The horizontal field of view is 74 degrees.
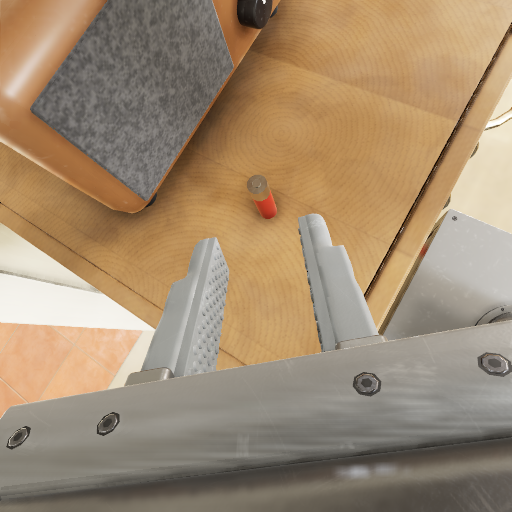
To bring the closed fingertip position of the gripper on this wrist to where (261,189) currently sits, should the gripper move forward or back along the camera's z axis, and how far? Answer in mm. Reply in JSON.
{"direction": "forward", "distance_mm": 68}

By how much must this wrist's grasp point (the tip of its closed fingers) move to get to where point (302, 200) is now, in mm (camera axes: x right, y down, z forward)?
(34, -39, 113)

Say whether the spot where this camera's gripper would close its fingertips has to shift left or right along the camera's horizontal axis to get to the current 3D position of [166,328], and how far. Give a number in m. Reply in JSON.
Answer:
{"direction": "left", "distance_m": 0.031}

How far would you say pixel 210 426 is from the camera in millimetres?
61

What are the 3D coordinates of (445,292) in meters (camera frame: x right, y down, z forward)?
(0.418, 0.081, 0.748)

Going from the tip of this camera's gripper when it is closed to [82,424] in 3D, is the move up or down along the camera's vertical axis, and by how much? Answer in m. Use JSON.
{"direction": "down", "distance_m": 0.039}

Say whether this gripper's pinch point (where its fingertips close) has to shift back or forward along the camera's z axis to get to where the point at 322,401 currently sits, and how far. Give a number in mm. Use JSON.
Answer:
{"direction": "back", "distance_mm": 96}

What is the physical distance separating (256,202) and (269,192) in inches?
0.48

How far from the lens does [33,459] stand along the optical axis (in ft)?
0.213

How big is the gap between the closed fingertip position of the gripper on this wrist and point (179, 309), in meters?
0.055

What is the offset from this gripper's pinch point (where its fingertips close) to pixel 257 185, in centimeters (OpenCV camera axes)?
(-0.2, -4.1, 6.8)

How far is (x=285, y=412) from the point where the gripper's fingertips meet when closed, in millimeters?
101

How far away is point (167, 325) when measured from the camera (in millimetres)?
108

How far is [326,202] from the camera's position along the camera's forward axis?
0.863 feet

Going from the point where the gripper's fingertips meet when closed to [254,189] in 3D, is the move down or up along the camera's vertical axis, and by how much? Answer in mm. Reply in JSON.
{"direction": "up", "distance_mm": 39}

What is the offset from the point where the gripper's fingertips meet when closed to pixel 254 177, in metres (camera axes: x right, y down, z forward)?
(-0.004, -0.047, 0.071)

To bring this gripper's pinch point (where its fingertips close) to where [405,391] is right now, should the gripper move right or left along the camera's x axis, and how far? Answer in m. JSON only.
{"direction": "right", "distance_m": 0.022}

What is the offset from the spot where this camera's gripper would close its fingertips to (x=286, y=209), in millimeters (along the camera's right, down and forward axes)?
(21, -32, 113)

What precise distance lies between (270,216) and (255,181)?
0.047m
